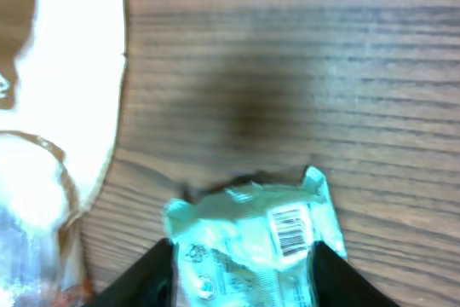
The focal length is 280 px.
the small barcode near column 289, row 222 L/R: right
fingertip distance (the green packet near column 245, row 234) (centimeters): 1.2
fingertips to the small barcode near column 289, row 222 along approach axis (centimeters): 1.4
